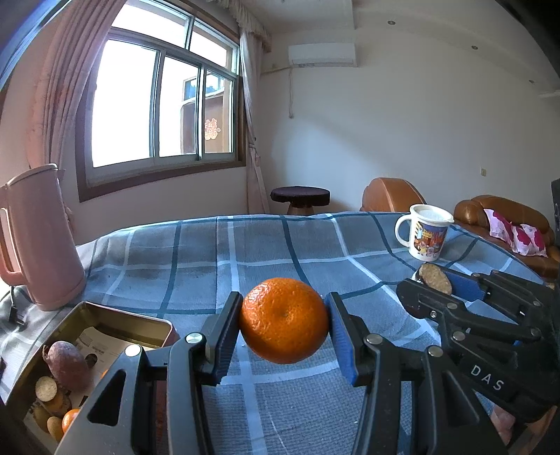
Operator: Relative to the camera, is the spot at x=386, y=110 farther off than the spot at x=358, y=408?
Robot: yes
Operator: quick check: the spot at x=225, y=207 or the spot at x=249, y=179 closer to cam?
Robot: spot at x=225, y=207
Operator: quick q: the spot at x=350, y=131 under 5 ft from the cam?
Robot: no
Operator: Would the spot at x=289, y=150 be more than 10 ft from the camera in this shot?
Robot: no
